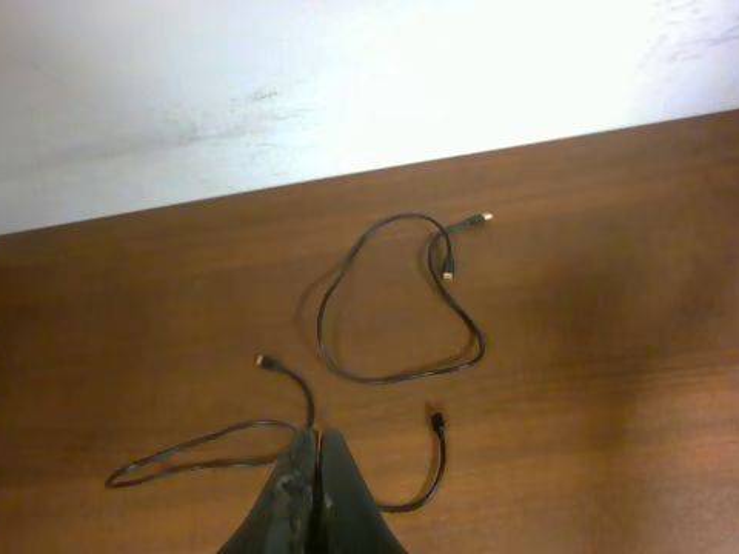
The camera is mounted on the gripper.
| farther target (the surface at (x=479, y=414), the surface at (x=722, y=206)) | The surface at (x=722, y=206) |
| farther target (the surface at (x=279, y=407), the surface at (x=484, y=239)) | The surface at (x=484, y=239) |
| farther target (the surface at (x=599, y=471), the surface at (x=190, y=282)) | The surface at (x=190, y=282) |
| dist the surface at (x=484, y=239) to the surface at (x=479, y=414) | 10.3 in |
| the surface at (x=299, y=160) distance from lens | 30.9 in |
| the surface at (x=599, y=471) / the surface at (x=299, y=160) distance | 22.8 in |
